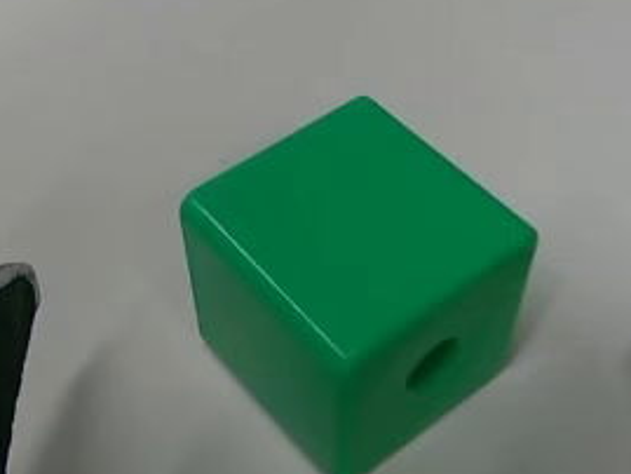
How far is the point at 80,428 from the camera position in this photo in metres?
0.12

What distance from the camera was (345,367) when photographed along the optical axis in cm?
8.9

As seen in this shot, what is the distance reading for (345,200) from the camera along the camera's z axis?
102 mm

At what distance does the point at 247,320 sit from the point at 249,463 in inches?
0.86

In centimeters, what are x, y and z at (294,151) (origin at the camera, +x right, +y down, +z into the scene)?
(-0.3, -1.0, 10.6)

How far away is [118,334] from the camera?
0.402 feet

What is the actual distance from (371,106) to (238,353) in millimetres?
33

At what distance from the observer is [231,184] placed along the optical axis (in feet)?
0.34

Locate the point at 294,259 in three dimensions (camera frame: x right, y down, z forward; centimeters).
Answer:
(-0.2, 0.2, 9.6)

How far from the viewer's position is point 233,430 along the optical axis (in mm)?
116

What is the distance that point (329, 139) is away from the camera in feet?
0.35

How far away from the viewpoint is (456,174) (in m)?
0.10

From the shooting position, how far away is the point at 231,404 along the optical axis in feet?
0.39

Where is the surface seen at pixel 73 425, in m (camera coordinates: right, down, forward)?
(-0.031, 0.024, 0.115)

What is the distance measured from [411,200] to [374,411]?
23 mm
